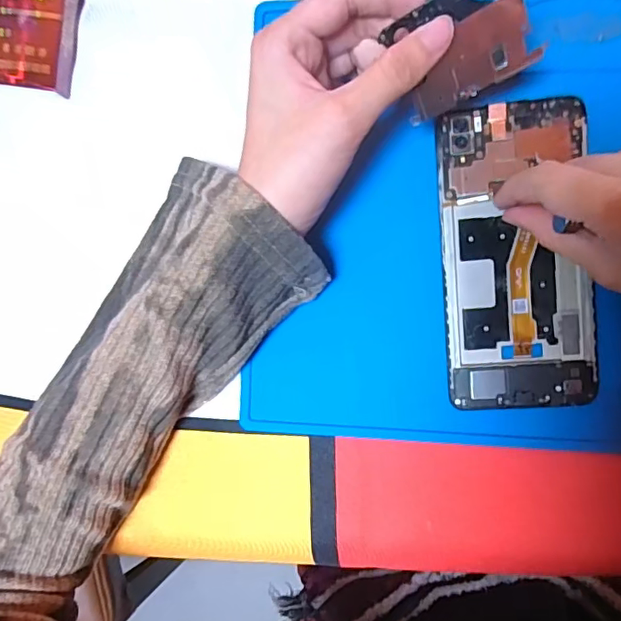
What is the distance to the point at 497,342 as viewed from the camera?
267 millimetres

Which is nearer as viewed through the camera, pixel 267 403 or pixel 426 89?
pixel 426 89

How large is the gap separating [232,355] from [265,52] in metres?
0.137

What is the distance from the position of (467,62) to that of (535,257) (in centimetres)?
9.5

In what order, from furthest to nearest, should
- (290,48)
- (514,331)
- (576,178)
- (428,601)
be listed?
(428,601) > (514,331) > (290,48) > (576,178)

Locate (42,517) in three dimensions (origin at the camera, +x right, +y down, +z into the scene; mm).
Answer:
(-130, 102, 249)

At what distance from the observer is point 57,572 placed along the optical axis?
25.7 cm

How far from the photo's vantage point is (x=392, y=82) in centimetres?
22.8

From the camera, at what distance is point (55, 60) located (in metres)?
0.315

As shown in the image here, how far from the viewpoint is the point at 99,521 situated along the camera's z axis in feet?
0.875

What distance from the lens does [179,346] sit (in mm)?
253

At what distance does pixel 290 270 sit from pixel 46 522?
0.170 meters

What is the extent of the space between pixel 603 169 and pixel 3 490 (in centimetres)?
29.7

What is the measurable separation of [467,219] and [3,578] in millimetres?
287

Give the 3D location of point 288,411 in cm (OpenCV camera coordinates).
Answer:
(-1.2, 5.7, 28.5)

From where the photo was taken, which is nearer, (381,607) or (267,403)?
(267,403)

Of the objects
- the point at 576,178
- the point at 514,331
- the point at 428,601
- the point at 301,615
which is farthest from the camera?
the point at 301,615

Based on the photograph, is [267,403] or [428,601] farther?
[428,601]

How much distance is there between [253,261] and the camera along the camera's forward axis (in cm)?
24.8

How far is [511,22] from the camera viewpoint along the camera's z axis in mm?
238

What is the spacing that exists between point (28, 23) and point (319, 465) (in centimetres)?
28.9

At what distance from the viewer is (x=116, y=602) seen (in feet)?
2.146

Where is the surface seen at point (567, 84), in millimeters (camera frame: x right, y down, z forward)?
(127, -108, 272)
